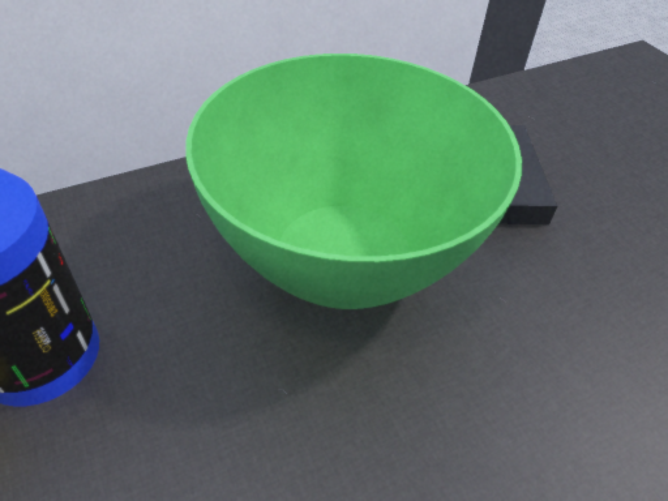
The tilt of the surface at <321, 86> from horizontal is 75 degrees.
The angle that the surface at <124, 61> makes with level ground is 90 degrees.
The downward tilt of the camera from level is 48 degrees.
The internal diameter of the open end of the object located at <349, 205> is 17.8 centimeters.
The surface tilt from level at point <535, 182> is 0 degrees.
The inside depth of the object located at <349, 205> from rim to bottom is 9.4 centimeters.
